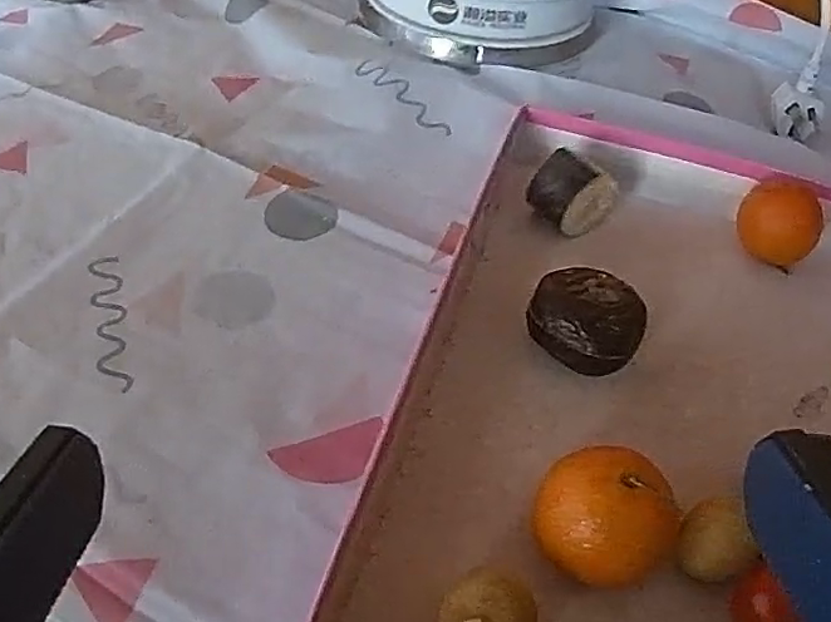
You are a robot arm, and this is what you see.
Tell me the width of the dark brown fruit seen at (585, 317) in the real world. 41 mm
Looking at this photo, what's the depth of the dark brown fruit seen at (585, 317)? 254 mm
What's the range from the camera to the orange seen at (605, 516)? 184 mm
